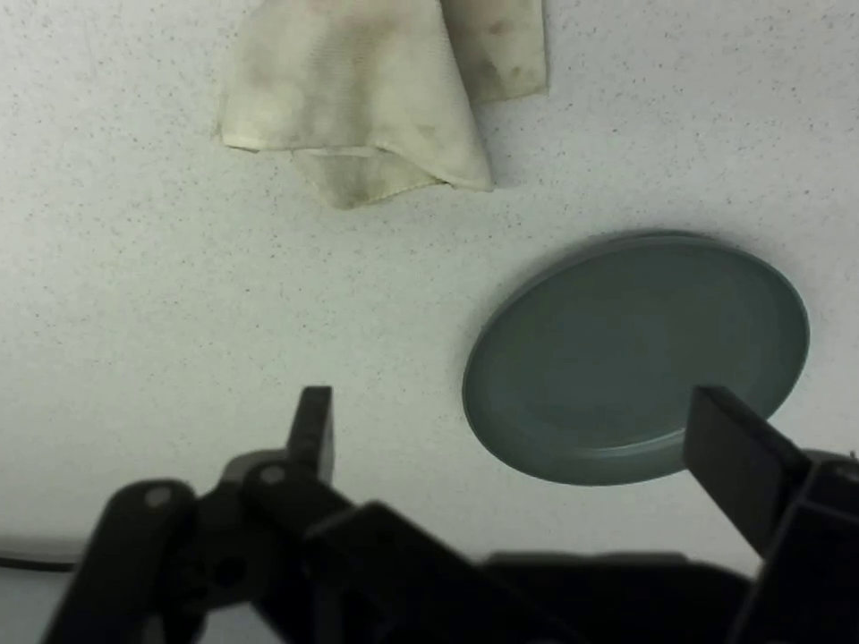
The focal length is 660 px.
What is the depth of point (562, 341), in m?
0.52
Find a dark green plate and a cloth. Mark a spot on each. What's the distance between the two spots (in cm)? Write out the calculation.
Dark green plate: at (661, 314), depth ~ 50.0 cm
Cloth: at (344, 95), depth ~ 33.8 cm
Difference in the image plane ~ 25.8 cm
Depth difference = 50.0 - 33.8 = 16.2 cm
Distance = sqrt(difference in the image plane**2 + depth difference**2) = sqrt(25.8**2 + 16.2**2) = 30.5 cm
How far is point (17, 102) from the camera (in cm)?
40.1
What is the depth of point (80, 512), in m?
0.67
